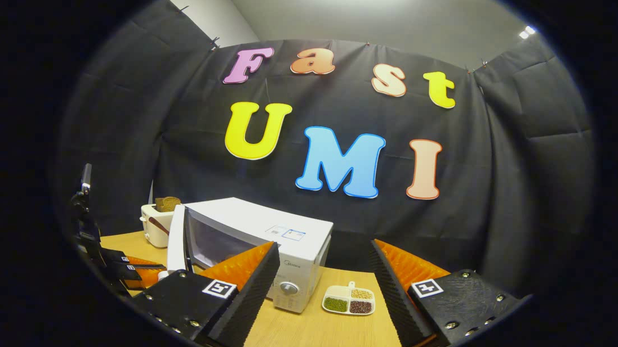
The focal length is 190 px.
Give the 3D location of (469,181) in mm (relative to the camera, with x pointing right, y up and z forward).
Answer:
(716, -47, 572)

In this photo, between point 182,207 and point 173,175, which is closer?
point 182,207

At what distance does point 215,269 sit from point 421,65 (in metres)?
1.145

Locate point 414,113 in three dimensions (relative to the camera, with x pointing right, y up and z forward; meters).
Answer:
(0.470, 0.306, 0.669)

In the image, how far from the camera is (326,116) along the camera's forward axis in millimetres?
745

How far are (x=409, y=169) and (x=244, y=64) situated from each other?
3.627ft

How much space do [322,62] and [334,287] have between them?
1.123 metres

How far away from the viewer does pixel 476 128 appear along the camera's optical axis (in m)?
0.554

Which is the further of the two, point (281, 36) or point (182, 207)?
point (281, 36)

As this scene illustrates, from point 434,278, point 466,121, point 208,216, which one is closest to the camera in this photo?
point 434,278

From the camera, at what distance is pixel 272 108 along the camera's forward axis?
78.6cm

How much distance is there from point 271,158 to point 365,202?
0.452 metres

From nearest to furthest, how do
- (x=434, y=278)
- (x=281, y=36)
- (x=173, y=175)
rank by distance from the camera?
(x=434, y=278)
(x=173, y=175)
(x=281, y=36)

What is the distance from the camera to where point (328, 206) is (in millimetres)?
728

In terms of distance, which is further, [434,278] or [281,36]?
[281,36]

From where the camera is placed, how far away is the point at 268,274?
0.370 ft

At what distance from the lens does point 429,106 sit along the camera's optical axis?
2.139 ft

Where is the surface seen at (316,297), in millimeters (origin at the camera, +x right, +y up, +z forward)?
(12, -431, 427)

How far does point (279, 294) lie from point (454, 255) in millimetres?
808

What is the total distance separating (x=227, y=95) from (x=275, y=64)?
1.080 feet

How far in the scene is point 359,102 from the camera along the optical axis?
0.722 m

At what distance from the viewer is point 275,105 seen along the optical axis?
2.577 ft

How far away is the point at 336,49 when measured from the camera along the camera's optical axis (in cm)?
76.5
